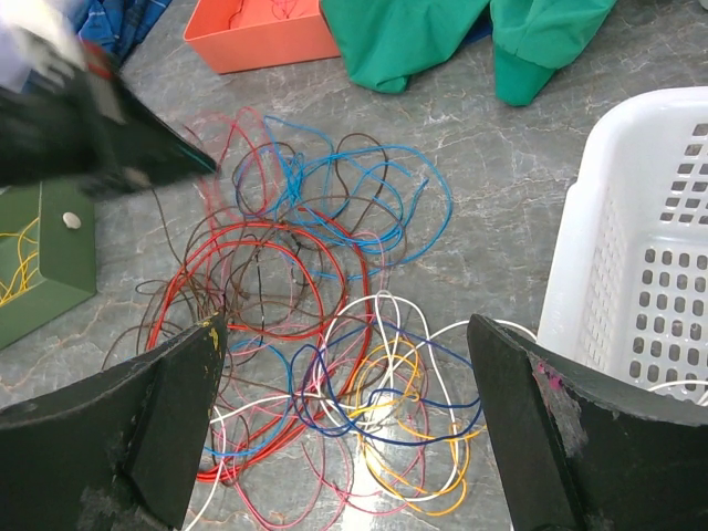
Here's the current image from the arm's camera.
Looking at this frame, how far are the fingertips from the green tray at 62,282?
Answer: Measured at the fingertips, my distance to the green tray is 444 millimeters.
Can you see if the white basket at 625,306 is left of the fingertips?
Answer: no
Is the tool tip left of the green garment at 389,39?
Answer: yes
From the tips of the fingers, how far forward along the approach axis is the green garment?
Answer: The approach depth from the fingertips to the green garment is about 347 millimeters.
